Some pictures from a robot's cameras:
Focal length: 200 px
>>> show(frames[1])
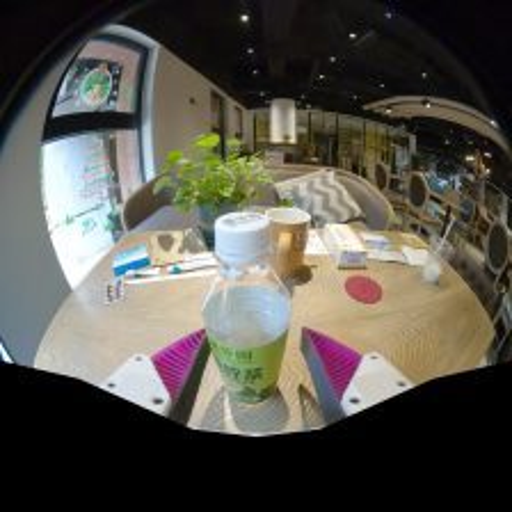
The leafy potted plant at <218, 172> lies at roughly 0.455 meters from the camera.
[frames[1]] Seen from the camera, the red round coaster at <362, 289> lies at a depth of 0.373 meters.
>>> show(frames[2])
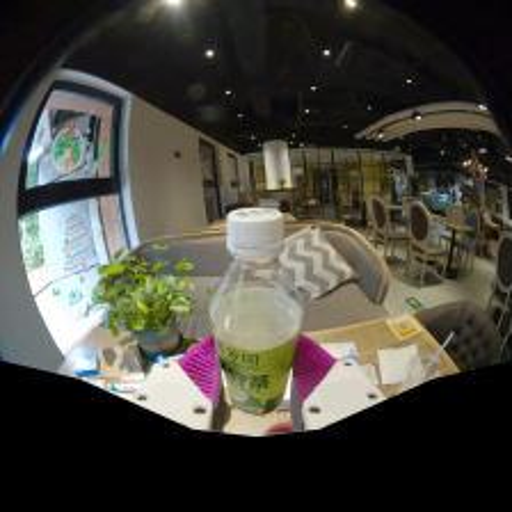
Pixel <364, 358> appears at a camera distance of 0.387 meters.
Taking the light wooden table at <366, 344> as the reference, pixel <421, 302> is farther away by 1.072 meters.
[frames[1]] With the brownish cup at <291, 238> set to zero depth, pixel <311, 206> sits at 0.860 meters.
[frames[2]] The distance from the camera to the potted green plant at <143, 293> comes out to 0.387 meters.
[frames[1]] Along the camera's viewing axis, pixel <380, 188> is 2.516 meters out.
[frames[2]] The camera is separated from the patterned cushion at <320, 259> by 1.144 meters.
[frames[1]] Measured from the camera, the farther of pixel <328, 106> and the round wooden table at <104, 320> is pixel <328, 106>.
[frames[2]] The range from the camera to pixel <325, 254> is 1.163 meters.
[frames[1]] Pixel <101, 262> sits 0.461 meters from the camera.
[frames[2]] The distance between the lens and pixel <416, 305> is 1.496 meters.
